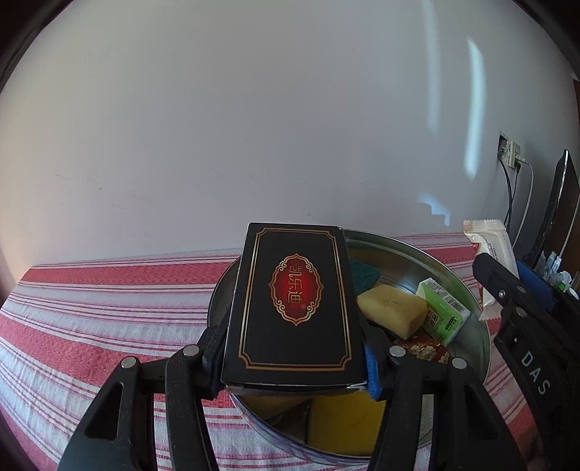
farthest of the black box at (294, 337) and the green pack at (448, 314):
green pack
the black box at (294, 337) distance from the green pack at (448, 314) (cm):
18.9
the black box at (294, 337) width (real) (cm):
5.5
